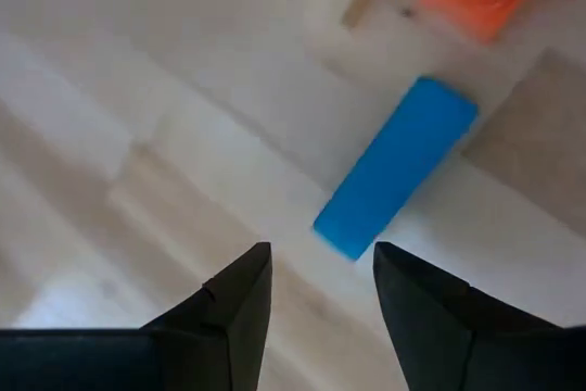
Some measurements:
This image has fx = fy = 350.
Lateral offset direction of the blue bar block at 434,114 relative to the TCP: left or right?

To line up with the blue bar block at 434,114, the gripper must shift right.

